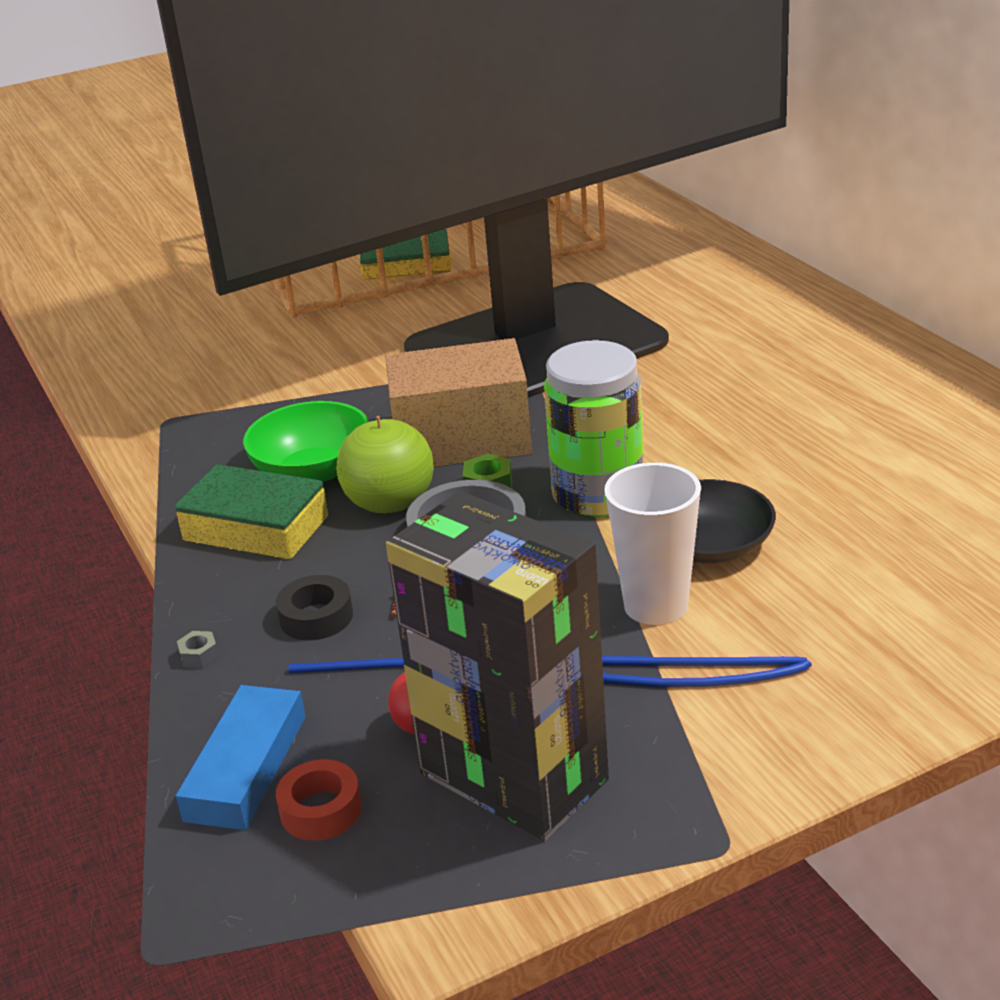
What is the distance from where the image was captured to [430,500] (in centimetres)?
118.5

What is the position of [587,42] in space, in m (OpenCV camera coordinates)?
(0.077, -0.404, 1.313)

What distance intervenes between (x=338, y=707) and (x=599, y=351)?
0.347 metres

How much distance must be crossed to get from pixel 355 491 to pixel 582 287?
0.445 meters

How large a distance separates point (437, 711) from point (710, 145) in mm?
748

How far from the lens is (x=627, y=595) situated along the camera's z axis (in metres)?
1.060

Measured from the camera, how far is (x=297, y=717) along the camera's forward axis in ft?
3.268

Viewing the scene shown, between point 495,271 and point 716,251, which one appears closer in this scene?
point 495,271

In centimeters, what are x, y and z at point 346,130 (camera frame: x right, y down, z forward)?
(-12.8, -30.7, 123.4)

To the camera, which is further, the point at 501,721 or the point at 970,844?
the point at 970,844

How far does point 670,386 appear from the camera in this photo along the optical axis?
4.438 feet

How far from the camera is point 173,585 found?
115.3 cm

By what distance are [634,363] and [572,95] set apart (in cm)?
32.5

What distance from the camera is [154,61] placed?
7.790 feet

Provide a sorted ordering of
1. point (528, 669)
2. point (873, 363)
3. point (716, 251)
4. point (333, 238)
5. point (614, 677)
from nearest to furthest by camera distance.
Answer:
1. point (528, 669)
2. point (614, 677)
3. point (333, 238)
4. point (873, 363)
5. point (716, 251)

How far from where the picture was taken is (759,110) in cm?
144.4

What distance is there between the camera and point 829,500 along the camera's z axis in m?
1.178
